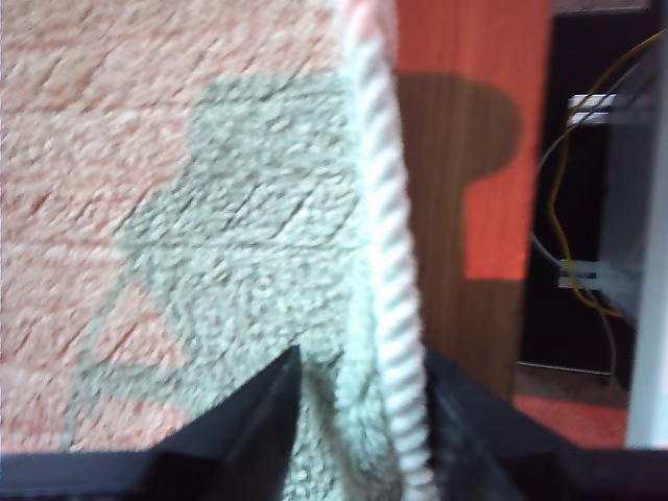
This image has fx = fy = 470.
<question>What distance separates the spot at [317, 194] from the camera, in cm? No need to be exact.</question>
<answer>That's 13 cm.</answer>
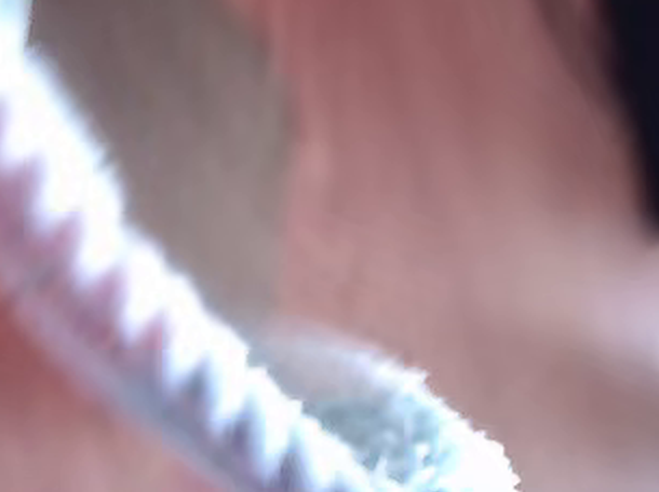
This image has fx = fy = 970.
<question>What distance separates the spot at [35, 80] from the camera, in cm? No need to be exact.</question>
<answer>That's 37 cm.</answer>
